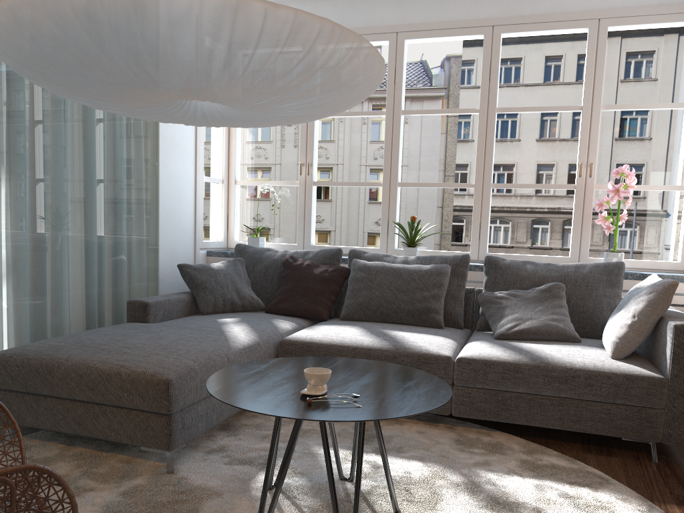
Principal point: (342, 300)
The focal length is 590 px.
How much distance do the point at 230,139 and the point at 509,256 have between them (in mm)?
2433

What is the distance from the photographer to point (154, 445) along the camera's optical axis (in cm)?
237

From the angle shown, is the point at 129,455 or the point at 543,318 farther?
the point at 543,318

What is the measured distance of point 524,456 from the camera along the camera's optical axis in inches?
106

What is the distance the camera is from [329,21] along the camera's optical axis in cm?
181

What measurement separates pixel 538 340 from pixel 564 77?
57182mm

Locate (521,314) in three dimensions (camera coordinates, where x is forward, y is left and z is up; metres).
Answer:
(3.35, -1.02, -0.08)

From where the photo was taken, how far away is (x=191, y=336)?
2.99 m

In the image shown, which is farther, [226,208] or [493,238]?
[493,238]

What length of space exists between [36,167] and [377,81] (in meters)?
1.88

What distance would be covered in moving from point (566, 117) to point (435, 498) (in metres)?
57.7

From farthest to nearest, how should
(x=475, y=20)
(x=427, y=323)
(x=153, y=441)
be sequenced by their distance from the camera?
(x=475, y=20), (x=427, y=323), (x=153, y=441)

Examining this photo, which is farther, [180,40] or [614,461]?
[614,461]

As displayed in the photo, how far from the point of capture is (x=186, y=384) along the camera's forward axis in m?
2.40

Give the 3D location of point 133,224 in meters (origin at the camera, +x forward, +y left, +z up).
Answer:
(3.80, 1.34, 0.49)

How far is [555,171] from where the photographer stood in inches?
2141

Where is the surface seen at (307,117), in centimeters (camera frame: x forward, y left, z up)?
(245, 14, 76)

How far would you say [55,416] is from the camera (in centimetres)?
251

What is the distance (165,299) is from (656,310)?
2681 millimetres

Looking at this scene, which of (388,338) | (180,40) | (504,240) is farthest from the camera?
(504,240)

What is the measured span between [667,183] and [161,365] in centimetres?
5580

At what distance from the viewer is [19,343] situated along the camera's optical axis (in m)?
3.01

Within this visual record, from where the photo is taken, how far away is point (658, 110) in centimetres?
4958
